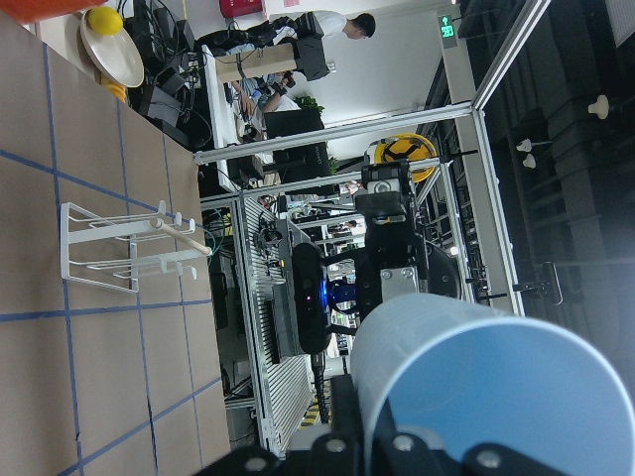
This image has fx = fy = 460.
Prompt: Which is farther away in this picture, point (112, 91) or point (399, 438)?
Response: It's point (112, 91).

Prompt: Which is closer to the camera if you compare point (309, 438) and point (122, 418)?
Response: It's point (309, 438).

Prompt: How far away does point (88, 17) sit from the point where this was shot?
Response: About 106.9 centimeters from the camera.

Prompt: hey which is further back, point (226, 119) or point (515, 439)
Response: It would be point (226, 119).

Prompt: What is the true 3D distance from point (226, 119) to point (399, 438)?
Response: About 236.5 centimeters, straight-line.

